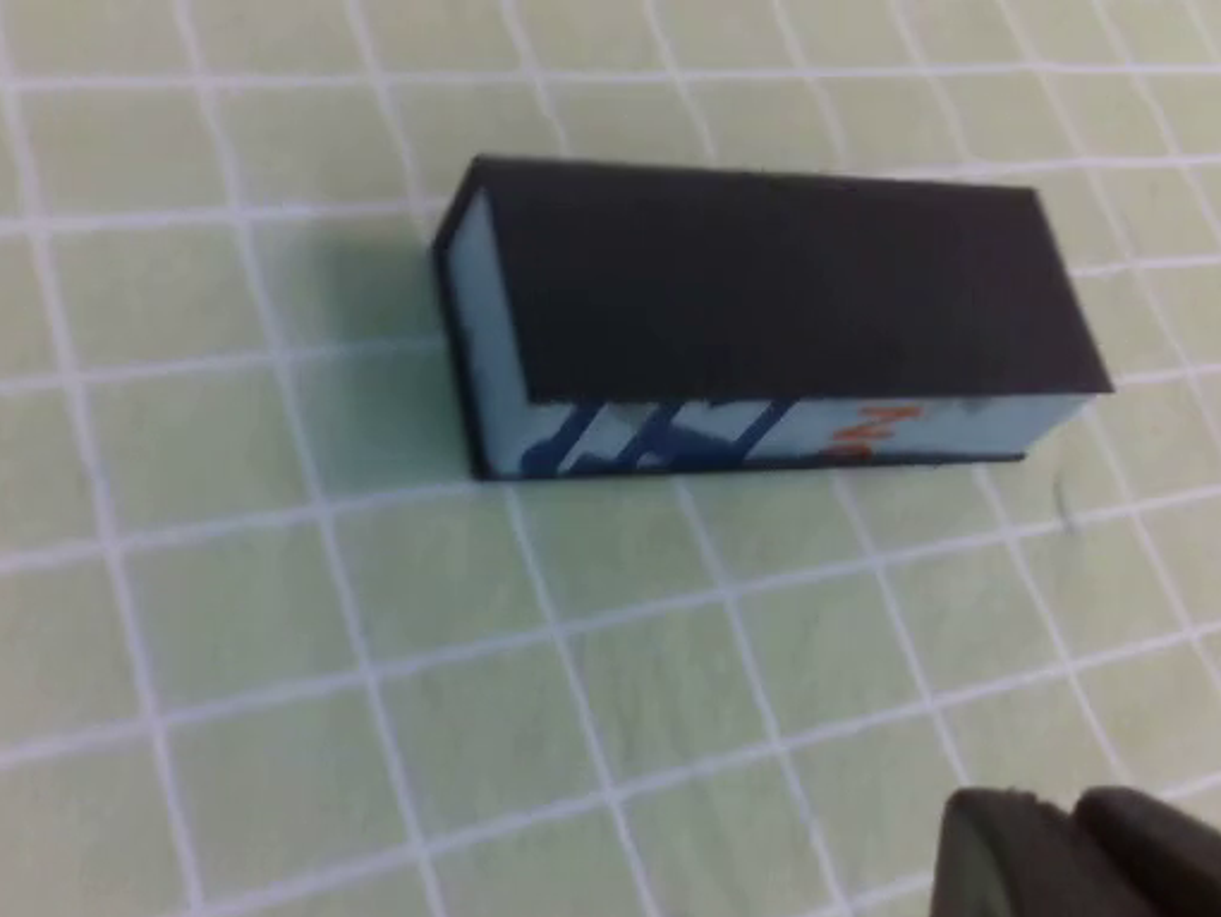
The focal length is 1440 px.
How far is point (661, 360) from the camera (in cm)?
32.5
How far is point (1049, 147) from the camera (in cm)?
46.3
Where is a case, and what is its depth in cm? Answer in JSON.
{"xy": [776, 288], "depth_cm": 34.5}
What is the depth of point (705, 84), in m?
0.422
